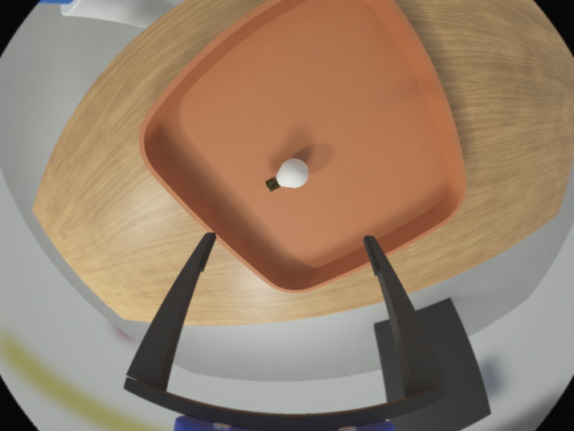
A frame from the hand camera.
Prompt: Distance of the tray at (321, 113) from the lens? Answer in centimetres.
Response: Around 18.7 centimetres.

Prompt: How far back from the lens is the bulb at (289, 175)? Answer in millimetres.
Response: It's roughly 196 millimetres from the lens.

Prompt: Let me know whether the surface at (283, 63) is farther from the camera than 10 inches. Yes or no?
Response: No

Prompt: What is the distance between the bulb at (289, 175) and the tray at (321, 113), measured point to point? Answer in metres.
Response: Roughly 0.072 metres.

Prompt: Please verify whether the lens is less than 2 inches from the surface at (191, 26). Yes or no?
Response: No

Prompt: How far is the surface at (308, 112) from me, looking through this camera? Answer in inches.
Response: Roughly 7.4 inches from the viewpoint.

